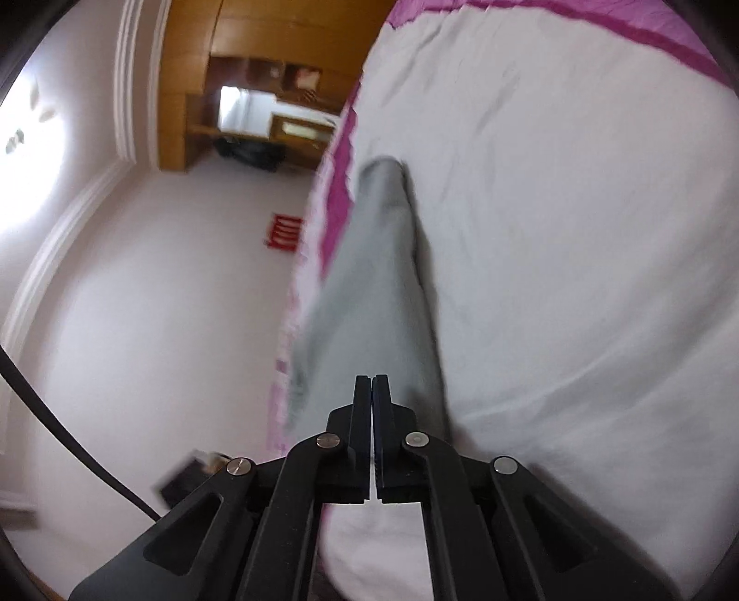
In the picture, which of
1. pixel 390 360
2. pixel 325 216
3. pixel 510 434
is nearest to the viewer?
pixel 510 434

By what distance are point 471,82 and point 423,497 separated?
0.629ft

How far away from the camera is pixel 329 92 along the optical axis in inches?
83.40

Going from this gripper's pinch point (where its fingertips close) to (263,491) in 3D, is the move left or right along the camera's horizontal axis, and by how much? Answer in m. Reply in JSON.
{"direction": "left", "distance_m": 0.032}

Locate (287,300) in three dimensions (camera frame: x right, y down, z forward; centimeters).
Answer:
(-68.9, -8.4, 228.1)

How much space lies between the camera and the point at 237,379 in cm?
181.9

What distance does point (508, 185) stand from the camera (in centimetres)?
8.9

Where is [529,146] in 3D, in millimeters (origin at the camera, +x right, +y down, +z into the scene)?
(57, -59, 78)

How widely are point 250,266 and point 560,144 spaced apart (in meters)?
2.518

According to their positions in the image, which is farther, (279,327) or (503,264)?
(279,327)

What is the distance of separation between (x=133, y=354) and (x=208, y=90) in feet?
8.646

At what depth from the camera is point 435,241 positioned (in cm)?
13.6

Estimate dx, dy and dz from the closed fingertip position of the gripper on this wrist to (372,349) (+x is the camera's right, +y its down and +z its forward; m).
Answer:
(-0.001, -0.015, 0.032)

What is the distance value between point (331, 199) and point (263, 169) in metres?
2.796

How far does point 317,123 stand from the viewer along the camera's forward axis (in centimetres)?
257.8

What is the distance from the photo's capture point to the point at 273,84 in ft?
7.341

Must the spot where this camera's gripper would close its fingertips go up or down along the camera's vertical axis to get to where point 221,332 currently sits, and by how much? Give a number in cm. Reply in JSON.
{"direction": "down", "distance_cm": 12.5}

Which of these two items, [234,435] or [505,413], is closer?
[505,413]

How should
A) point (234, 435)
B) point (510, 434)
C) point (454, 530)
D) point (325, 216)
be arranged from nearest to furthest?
point (454, 530)
point (510, 434)
point (325, 216)
point (234, 435)

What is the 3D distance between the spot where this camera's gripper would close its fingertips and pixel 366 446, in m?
0.045

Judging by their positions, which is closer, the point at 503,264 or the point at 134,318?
the point at 503,264

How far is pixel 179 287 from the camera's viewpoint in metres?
1.940

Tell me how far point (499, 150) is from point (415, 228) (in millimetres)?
75

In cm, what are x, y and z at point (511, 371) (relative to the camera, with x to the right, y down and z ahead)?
(4.1, 1.8, 7.6)

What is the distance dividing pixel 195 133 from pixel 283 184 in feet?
4.176

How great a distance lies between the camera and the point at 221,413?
165.7cm

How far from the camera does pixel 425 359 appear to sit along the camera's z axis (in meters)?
0.122
